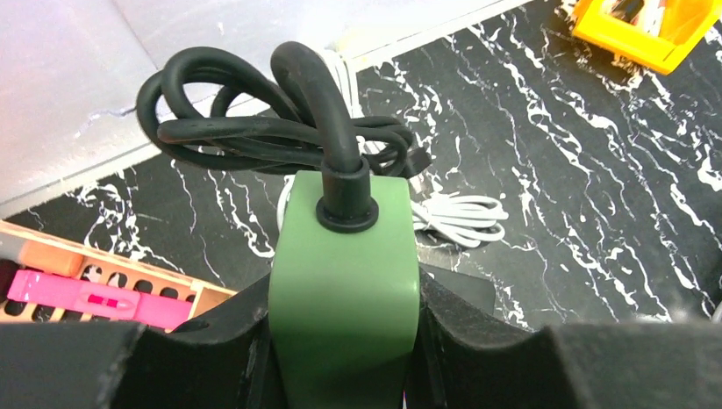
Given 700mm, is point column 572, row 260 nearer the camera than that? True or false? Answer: True.
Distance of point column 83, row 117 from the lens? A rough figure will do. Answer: ~33cm.
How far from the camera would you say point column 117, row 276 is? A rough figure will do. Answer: ~34cm.
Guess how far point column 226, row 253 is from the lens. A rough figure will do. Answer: ~36cm.
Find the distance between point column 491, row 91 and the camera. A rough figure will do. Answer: ~43cm.
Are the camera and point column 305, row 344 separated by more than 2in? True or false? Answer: True.
